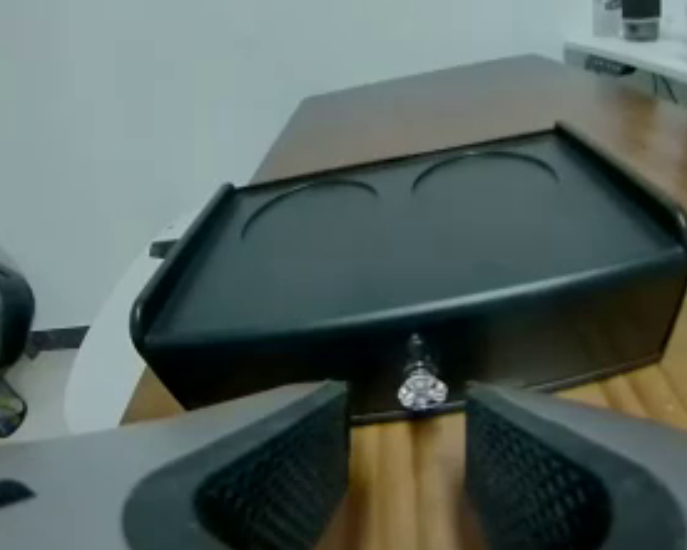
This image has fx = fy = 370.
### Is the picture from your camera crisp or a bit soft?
It's a bit soft, with fine details looking slightly blurred.

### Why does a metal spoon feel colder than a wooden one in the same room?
Metal conducts heat away from your hand faster than wood does.

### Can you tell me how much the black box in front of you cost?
No, I can't tell its price from a photo.

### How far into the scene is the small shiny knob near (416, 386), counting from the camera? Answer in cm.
about 14.8 centimeters

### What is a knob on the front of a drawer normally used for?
It gives you something to grip when pulling the drawer open or pushing it shut.

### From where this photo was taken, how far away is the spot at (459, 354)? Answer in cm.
about 15.1 centimeters

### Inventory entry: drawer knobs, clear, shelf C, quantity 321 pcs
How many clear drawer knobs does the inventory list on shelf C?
321 pcs

